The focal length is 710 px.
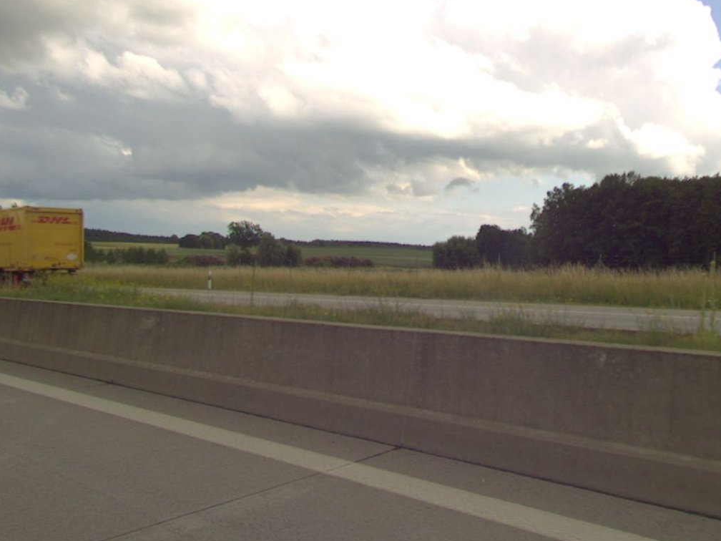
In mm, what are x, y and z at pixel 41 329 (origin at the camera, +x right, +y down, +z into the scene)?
(-4543, 816, 10727)

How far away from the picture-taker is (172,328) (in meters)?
8.30

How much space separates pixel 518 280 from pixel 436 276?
5482 mm

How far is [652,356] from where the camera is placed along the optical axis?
4318 millimetres

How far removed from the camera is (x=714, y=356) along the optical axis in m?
4.05

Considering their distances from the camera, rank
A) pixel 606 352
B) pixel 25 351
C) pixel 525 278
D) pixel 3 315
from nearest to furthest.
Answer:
pixel 606 352, pixel 25 351, pixel 3 315, pixel 525 278

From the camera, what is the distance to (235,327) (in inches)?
291

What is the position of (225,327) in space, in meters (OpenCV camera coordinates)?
(-1.36, 0.56, 7.48)

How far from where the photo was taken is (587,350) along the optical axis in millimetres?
4654

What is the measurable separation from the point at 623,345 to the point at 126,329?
20.9 feet

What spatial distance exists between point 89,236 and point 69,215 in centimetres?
120

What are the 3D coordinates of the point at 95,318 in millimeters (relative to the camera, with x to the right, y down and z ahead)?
(-3393, 599, 9591)

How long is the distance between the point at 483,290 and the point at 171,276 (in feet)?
95.8

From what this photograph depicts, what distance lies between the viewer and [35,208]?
31330 millimetres

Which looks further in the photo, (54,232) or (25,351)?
(54,232)

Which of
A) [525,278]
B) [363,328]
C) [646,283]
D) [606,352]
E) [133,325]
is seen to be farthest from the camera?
[525,278]

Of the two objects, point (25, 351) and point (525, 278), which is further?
point (525, 278)

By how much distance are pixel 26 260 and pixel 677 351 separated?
105 ft

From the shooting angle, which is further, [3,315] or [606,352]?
[3,315]

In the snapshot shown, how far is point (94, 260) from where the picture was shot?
32238 millimetres

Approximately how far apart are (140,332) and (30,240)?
2573 cm

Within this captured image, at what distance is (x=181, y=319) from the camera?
26.7ft

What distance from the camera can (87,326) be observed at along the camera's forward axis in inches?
384
